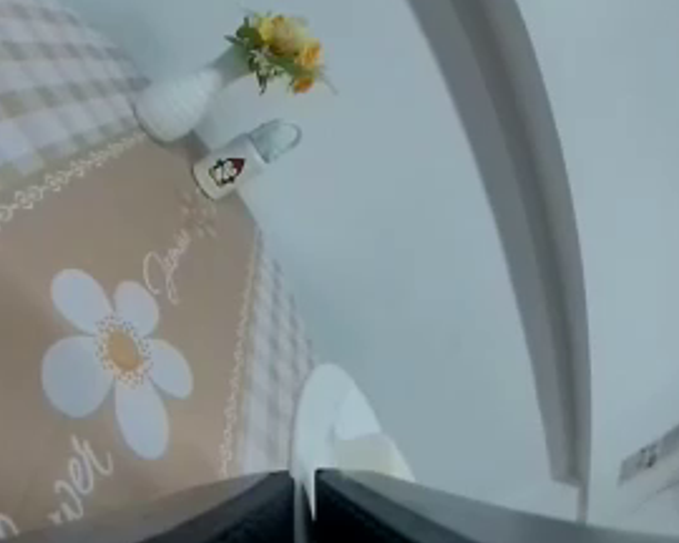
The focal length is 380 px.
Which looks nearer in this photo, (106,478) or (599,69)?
(106,478)

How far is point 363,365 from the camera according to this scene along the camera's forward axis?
3.975ft

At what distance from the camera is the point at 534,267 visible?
3.750 feet

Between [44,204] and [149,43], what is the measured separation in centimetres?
65.7

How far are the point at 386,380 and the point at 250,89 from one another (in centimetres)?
98.1

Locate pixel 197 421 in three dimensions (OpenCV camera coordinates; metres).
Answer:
(-0.142, 0.153, 0.350)

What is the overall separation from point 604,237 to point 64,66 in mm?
1291

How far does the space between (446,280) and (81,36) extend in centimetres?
105.8

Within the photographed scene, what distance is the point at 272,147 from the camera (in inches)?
28.20

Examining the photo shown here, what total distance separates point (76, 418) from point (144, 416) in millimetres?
71

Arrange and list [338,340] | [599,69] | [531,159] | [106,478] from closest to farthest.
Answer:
[106,478] → [599,69] → [531,159] → [338,340]

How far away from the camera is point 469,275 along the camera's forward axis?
1.117m

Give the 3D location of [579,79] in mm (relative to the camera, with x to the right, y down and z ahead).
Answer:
(589, -465, 799)

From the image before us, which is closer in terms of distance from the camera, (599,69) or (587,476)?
(599,69)

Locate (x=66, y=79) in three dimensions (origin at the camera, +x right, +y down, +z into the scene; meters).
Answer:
(-0.365, -0.269, 0.407)

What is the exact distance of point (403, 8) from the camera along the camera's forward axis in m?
0.785

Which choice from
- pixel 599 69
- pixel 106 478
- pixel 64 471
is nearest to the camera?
pixel 64 471

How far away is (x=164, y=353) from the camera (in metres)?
0.355

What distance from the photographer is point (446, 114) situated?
905 millimetres

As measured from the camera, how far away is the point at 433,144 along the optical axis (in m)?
0.934

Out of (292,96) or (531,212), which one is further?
(531,212)

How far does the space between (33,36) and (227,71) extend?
12.26 inches

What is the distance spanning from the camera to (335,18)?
0.775 metres
